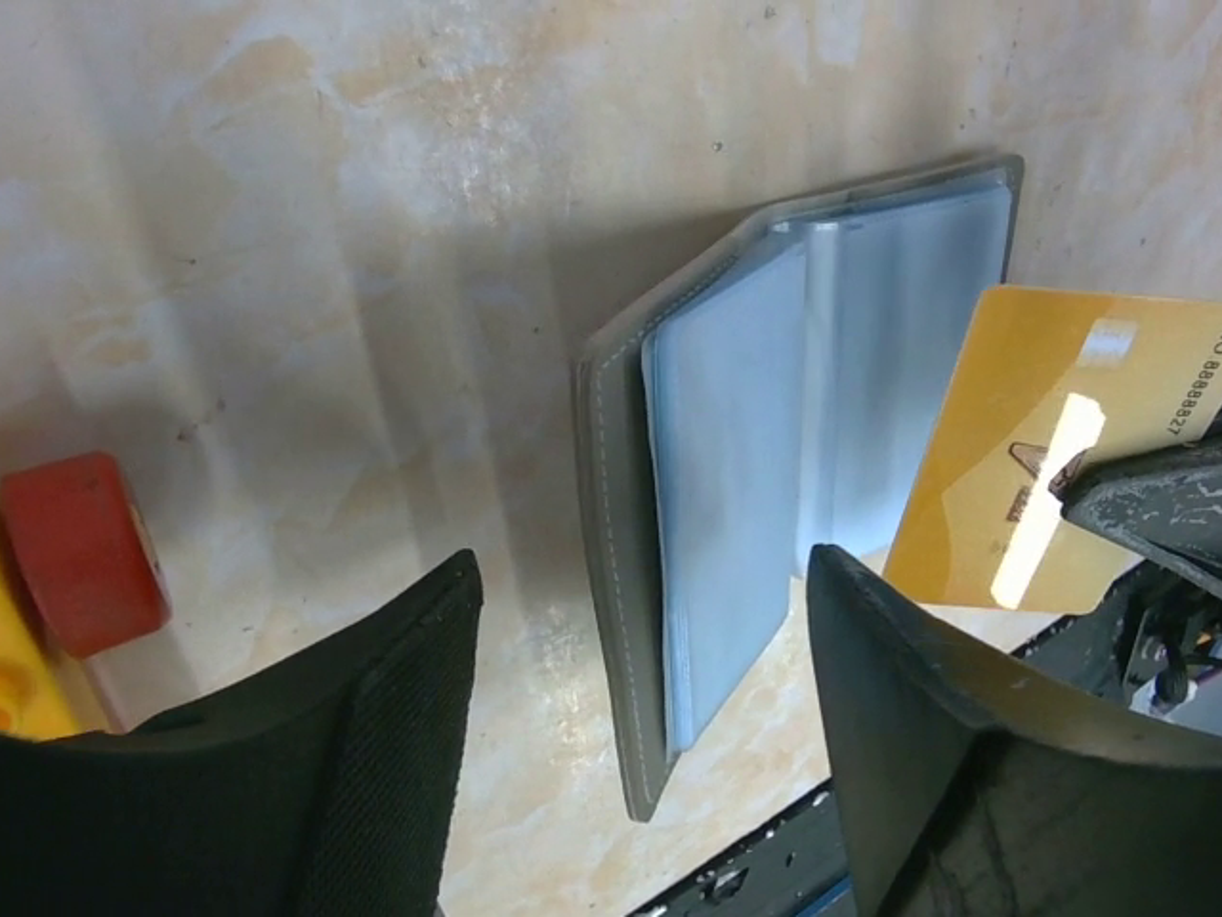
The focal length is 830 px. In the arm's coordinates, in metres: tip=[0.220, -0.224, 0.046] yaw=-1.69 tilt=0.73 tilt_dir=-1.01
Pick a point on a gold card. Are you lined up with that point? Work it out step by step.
Gold card: at (1068, 432)
Where the gripper would land if lowered vertically: (649, 565)
Offset right in the image ≈ 0.083 m
Offset up in the image ≈ 0.016 m
Image right, in the arm's axes = (cos(yaw), sin(yaw)) = (cos(-1.69), sin(-1.69)) = (-0.119, -0.993)
Image up, in the arm's axes = (-sin(yaw), cos(yaw)) = (0.993, -0.119)
Move = offset right × image right + offset up × image up = 0.083 × (-0.119, -0.993) + 0.016 × (0.993, -0.119) = (0.006, -0.084) m
Goal = tip + move = (0.220, -0.224) + (0.006, -0.084) = (0.226, -0.308) m
Distance to move = √(0.006² + (-0.084)²) = 0.084 m
Lined up (within 0.02 m)? 0.084 ≥ 0.02, so no
